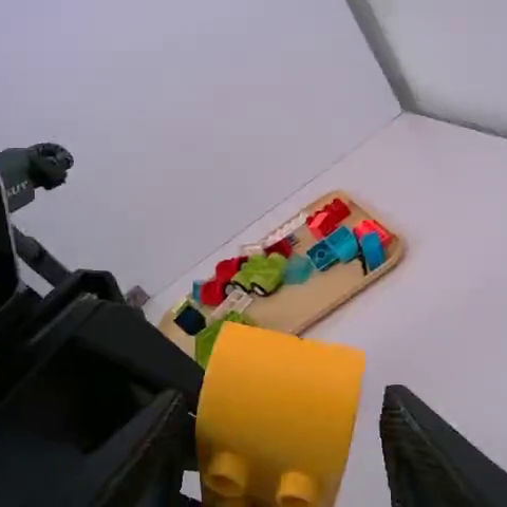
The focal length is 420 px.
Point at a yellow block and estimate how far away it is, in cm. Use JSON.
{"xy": [279, 393], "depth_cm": 8.0}
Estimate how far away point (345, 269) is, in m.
0.513
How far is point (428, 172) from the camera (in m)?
0.578
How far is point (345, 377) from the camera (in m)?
0.082
